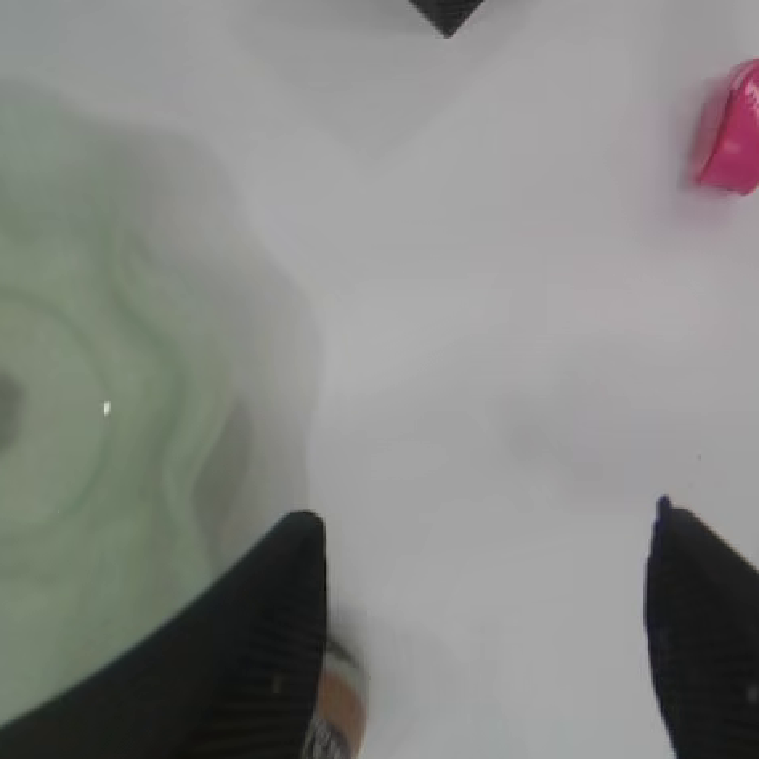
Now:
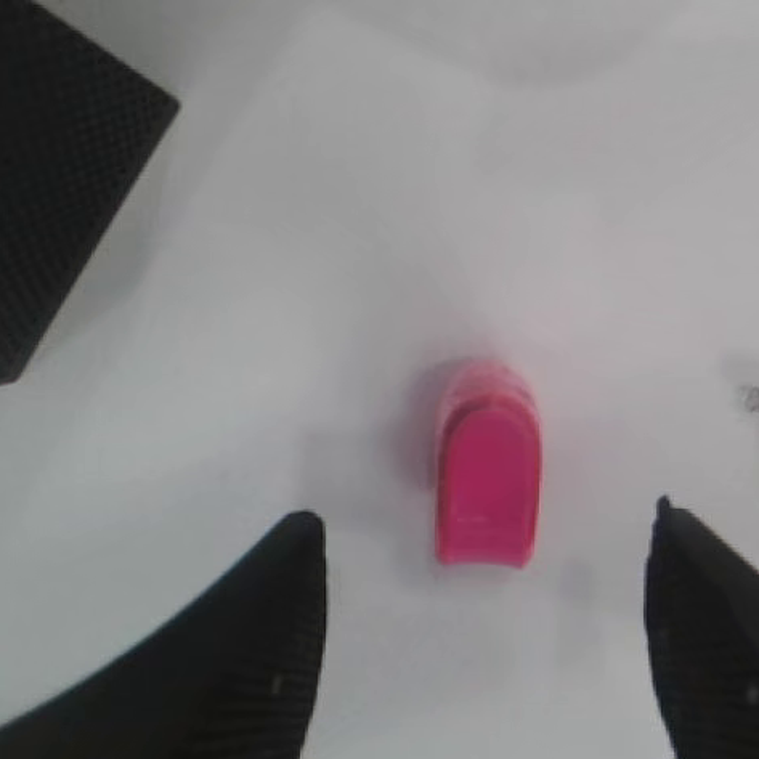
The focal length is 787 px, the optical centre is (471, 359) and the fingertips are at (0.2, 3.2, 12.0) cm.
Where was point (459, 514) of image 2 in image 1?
[726, 143]
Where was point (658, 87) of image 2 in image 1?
out of view
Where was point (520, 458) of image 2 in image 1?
out of view
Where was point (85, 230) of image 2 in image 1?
out of view
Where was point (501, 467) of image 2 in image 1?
out of view
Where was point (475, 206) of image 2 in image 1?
out of view
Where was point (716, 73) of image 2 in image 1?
out of view
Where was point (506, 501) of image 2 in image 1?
[756, 140]
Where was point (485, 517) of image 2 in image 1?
[740, 148]
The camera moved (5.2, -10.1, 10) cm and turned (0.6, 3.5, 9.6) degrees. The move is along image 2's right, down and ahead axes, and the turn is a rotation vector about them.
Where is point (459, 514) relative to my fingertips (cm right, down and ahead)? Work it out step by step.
Match in image 1: (726, 143)
Lens distortion: small
With the camera's turn undone = (726, 143) rotated by (-0.6, -3.5, -9.6) degrees = (636, 120)
Shift in y = 120 - 514 = -394 px
Pixels from centre = 120 - 359 = -239 px
Depth = (focal length × move down - pixels from centre × move ahead) / shift = (787 × (-10.1) - (-239) × 10) / (-394) = (-7948.7 - (-2390)) / (-394) = -5558.7 / (-394) = 14.1 cm
Right of the camera = (x - centre x) × depth / focal length = (459 - 471) × 14.1 / 787 = -0.2 cm
Down from the camera = (y - centre y) × depth / focal length = (514 - 359) × 14.1 / 787 = 2.8 cm
From the fingertips = (right, down, depth) - fingertips = (-0.2, 2.8, 14.1) - (0.2, 3.2, 12.0) = (-0.4, -0.4, 2.1) cm
Between the fingers? no
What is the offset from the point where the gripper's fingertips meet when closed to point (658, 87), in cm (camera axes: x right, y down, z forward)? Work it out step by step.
Match in image 1: out of view, so can't triangulate
Estimated depth ≈ 17.0 cm
Right of the camera = (x - centre x) × depth / focal length = (658 - 471) × 17.0 / 787 = 4.0 cm
Down from the camera = (y - centre y) × depth / focal length = (87 - 359) × 17.0 / 787 = -5.9 cm
From the fingertips = (right, down, depth) - fingertips = (4.0, -5.9, 17.0) - (0.2, 3.2, 12.0) = (3.8, -9.1, 5.0) cm
Between the fingers? no
